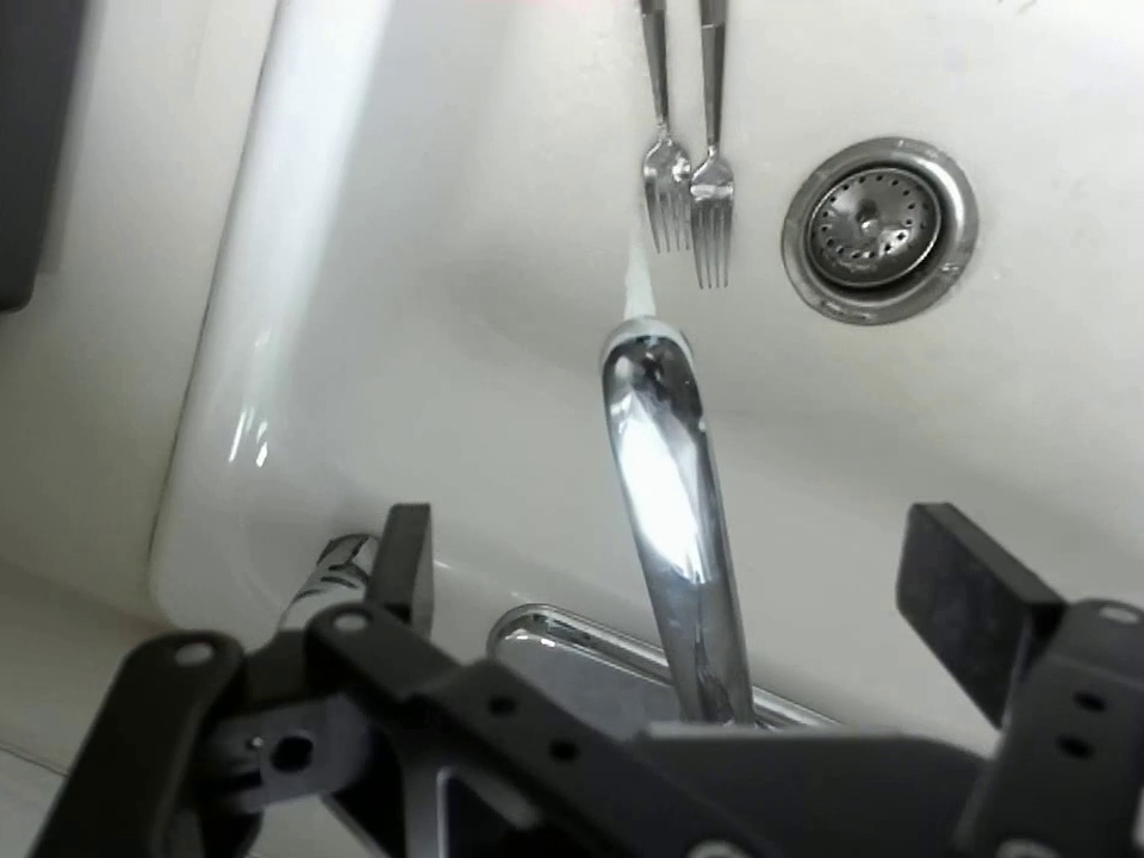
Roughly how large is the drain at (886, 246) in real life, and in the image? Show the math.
Real size ≈ 11.5 cm
Opposite edges: (839, 152), (918, 311)
Size in pixels = √((918 - 839)² + (311 - 152)²) = 178 px
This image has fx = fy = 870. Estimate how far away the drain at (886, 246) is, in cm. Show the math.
Depth = focal length × real size / size in pixels = 870 × 11.5 / 178 = 56.2 cm
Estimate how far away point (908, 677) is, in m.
0.427
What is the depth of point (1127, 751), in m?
0.084
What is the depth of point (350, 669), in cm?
10.6
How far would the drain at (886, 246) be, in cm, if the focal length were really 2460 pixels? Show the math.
Depth = focal length × real size / size in pixels = 2460 × 11.5 / 178 = 158.9 cm
